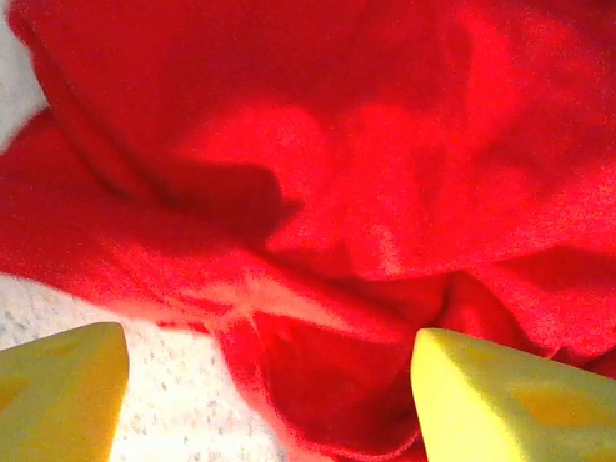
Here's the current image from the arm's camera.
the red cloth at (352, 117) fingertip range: 9.6cm
